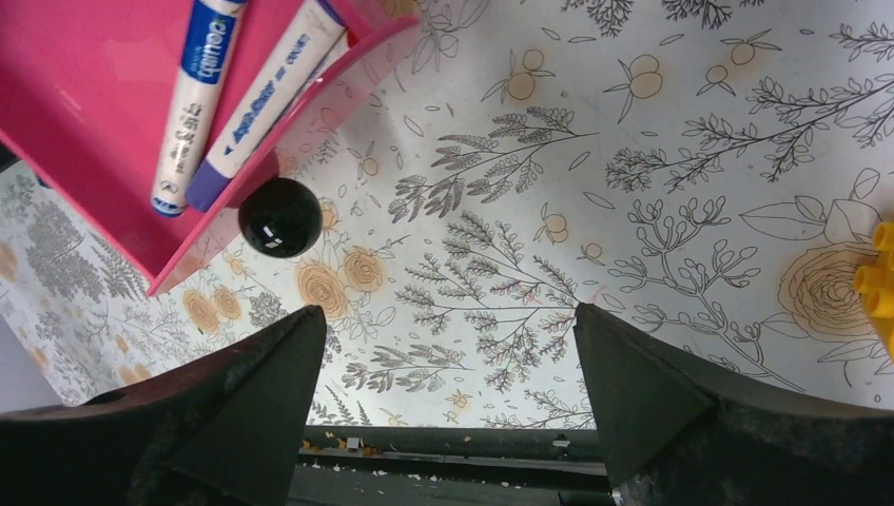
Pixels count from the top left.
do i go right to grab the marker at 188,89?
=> no
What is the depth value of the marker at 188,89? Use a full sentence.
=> Along the camera's viewing axis, the marker at 188,89 is 16.1 centimetres out.
